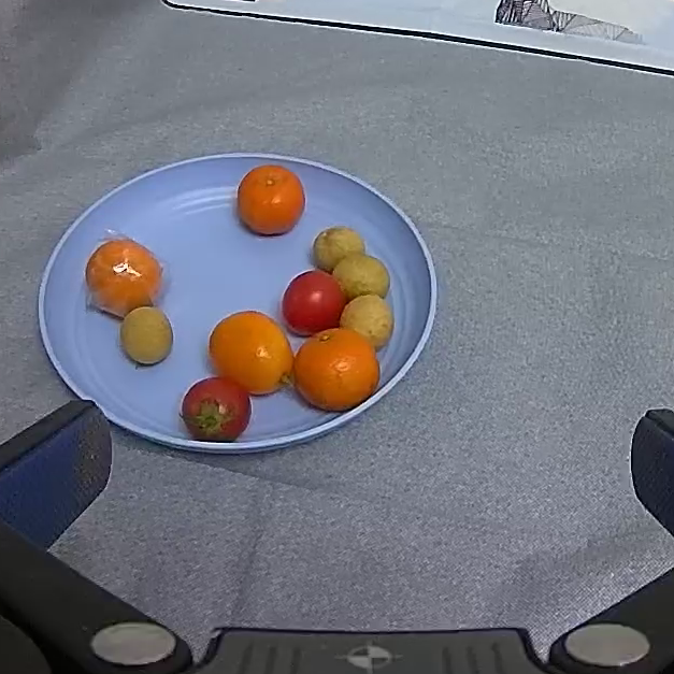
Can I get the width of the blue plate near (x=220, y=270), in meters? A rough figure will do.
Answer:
0.20 meters
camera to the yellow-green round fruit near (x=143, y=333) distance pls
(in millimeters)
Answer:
I'd estimate 369 millimeters.
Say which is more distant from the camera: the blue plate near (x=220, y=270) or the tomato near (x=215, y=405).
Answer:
That's the blue plate.
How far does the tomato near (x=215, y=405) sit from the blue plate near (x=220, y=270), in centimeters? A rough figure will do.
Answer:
11 centimeters or so.
